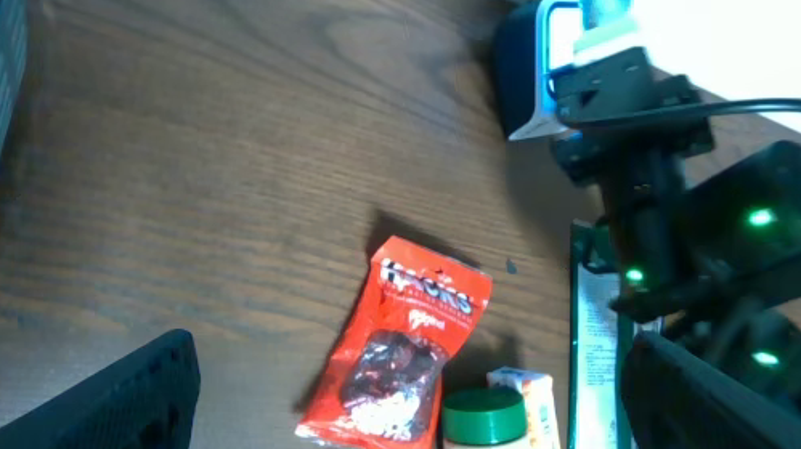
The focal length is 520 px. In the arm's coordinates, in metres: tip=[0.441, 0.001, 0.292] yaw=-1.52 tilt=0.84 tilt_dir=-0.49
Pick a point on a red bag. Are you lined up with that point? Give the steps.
Red bag: pixel (373, 414)
Spot straight below the gripper: (179, 312)
Gap right in the image ≈ 0.132 m
Gap up in the image ≈ -0.069 m
Image right, in the arm's axes = (cos(yaw), sin(yaw)) = (cos(-1.52), sin(-1.52)) = (0.051, -0.999)
Image up, in the arm's axes = (-sin(yaw), cos(yaw)) = (0.999, 0.051)
Move = gap right · image right + gap up · image up = 0.132 · (0.051, -0.999) + (-0.069) · (0.999, 0.051) = (-0.062, -0.135) m
Target = tip + move = (0.441, 0.001) + (-0.062, -0.135) = (0.379, -0.134) m
Distance to move = √((-0.062)² + (-0.135)²) = 0.149 m
Lined up (within 0.02 m)? 0.149 ≥ 0.02, so no
